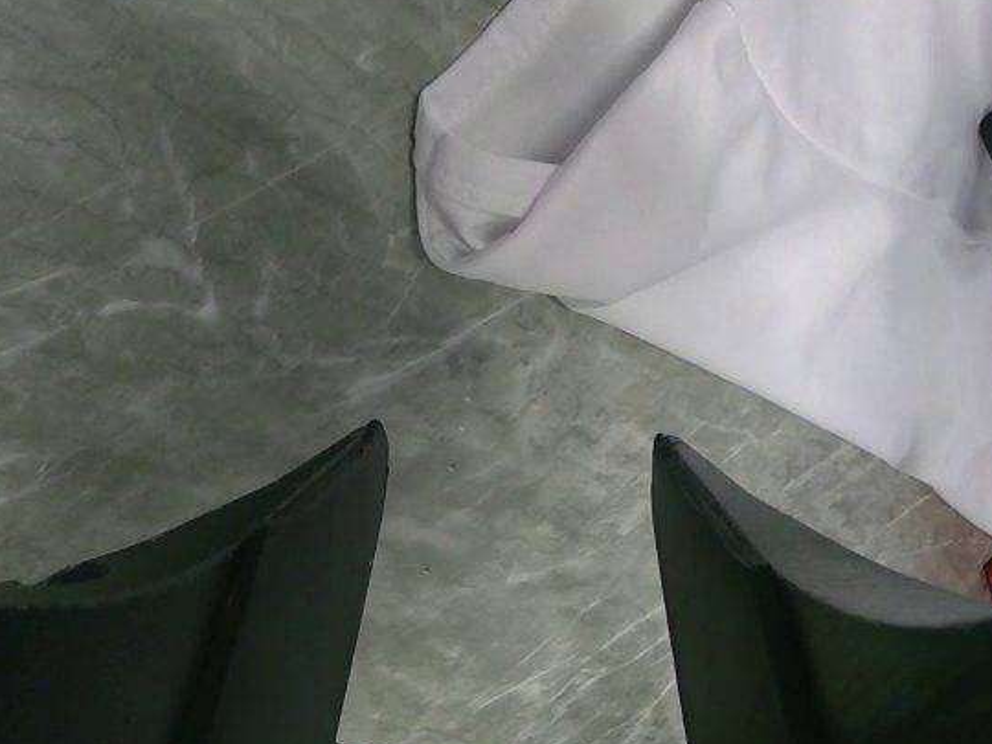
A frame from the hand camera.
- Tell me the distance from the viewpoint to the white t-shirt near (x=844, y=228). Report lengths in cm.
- 26.0cm
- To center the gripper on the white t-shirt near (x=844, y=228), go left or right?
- right
